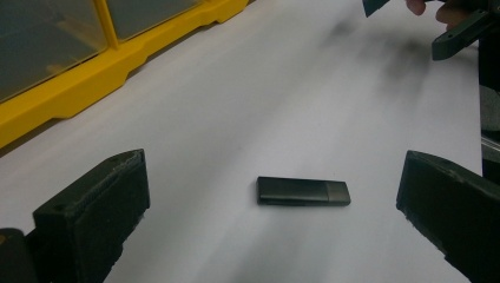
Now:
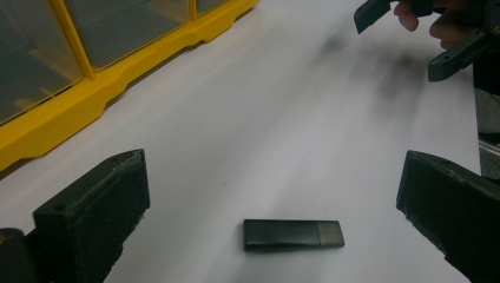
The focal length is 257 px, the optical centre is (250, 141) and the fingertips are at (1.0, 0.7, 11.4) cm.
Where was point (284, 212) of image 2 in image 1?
[295, 173]
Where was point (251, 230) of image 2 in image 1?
[265, 186]
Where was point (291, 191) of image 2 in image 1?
[301, 156]
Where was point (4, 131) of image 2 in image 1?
[35, 92]
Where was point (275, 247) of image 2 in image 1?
[286, 201]
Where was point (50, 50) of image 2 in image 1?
[76, 21]
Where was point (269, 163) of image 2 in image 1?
[281, 131]
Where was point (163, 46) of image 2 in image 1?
[181, 23]
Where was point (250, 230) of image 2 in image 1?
[264, 186]
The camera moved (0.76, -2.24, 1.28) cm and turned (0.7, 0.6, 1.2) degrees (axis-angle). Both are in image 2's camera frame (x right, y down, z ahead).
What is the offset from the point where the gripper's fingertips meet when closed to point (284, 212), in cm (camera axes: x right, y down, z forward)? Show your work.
In image 1: (295, 173)
Lens distortion: small
Corrected for the turn = (295, 173) rotated by (-0.7, -0.6, -1.2) degrees = (293, 175)
Disparity in y = 175 - 212 = -37 px
Pixels from centre = 175 - 141 = 34 px
Depth = (focal length × move down - pixels from centre × move ahead) / disparity = (257 × (-2.24) - 34 × 1.28) / (-37) = (-575.68 - 43.52) / (-37) = -619.2 / (-37) = 16.7 cm
Right of the camera = (x - centre x) × depth / focal length = (284 - 250) × 16.7 / 257 = 2.2 cm
Down from the camera = (y - centre y) × depth / focal length = (212 - 141) × 16.7 / 257 = 4.6 cm
Offset = (right, down, depth) - fingertips = (2.2, 4.6, 16.7) - (1.0, 0.7, 11.4) = (1.2, 3.9, 5.3) cm
Would closing now pinch that exact spot? no
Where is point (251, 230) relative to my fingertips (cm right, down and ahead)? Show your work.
In image 1: (265, 186)
Lens distortion: small
Corrected for the turn = (265, 186) rotated by (-0.7, -0.6, -1.2) degrees = (263, 189)
Disparity in y = 189 - 230 = -41 px
Pixels from centre = 189 - 141 = 48 px
Depth = (focal length × move down - pixels from centre × move ahead) / disparity = (257 × (-2.24) - 48 × 1.28) / (-41) = (-575.68 - 61.44) / (-41) = -637.12 / (-41) = 15.5 cm
Right of the camera = (x - centre x) × depth / focal length = (251 - 250) × 15.5 / 257 = 0.1 cm
Down from the camera = (y - centre y) × depth / focal length = (230 - 141) × 15.5 / 257 = 5.4 cm
Offset = (right, down, depth) - fingertips = (0.1, 5.4, 15.5) - (1.0, 0.7, 11.4) = (-0.9, 4.7, 4.1) cm
Would closing now pinch that exact spot? no
